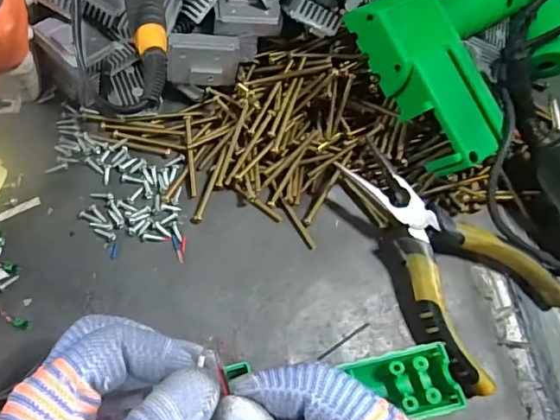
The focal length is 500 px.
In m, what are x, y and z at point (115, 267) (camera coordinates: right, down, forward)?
(-0.100, 0.035, 0.291)

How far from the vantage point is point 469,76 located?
333 mm

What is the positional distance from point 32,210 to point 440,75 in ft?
0.863

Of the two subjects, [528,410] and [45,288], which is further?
[528,410]

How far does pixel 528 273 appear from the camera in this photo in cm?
33.8

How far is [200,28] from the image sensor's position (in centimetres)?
33.9

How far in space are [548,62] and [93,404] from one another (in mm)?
382

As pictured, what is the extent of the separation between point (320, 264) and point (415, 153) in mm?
99

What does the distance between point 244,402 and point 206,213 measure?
0.150 metres

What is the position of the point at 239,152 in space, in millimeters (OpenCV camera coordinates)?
(-28, -38, 330)

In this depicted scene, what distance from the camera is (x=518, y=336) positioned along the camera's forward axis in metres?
0.335

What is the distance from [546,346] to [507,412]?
0.163 ft

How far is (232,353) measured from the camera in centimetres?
28.8

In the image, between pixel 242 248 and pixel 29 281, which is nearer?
pixel 29 281

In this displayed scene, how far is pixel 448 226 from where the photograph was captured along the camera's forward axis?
1.078ft

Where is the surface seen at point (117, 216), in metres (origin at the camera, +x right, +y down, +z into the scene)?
(-0.102, 0.004, 0.302)

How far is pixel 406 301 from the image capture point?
32.2 cm

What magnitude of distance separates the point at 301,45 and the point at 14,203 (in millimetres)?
216

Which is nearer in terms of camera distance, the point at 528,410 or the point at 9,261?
the point at 9,261

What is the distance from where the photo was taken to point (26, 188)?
0.972 ft

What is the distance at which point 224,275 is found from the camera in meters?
0.307
